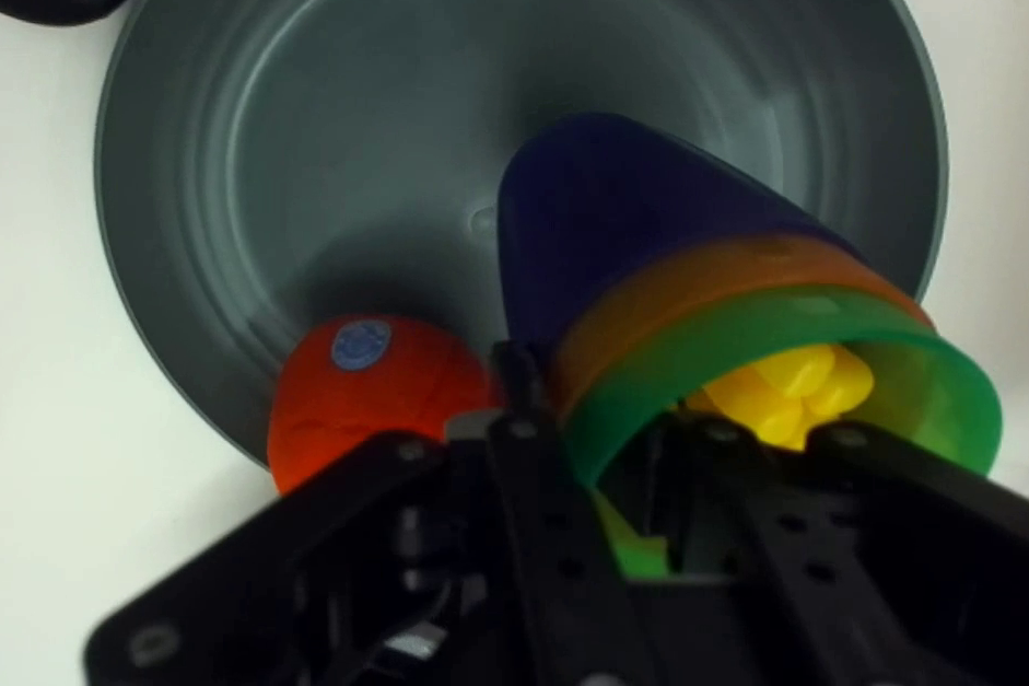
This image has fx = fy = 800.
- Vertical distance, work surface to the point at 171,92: 3 cm
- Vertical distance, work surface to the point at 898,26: 3 cm
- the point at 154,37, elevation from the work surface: 3 cm
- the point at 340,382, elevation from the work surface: 6 cm
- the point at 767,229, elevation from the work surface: 11 cm
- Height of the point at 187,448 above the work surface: 0 cm
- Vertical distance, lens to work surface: 25 cm
